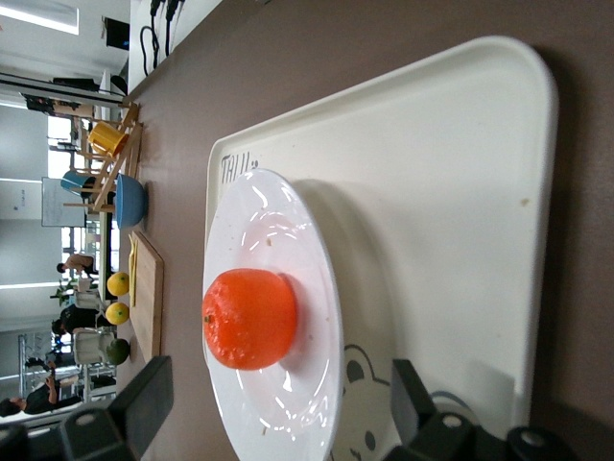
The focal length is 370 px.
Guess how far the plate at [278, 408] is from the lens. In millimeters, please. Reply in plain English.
The plate at [278, 408] sits 288 mm from the camera.

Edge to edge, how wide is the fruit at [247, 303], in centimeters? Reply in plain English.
The width of the fruit at [247, 303] is 6.5 cm.

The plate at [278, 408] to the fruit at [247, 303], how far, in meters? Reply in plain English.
Between the plate at [278, 408] and the fruit at [247, 303], the distance is 0.100 m.

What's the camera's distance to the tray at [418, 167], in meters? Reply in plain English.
In camera coordinates, the tray at [418, 167] has a depth of 0.188 m.

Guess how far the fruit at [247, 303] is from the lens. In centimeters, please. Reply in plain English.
The distance between the lens and the fruit at [247, 303] is 24.8 cm.

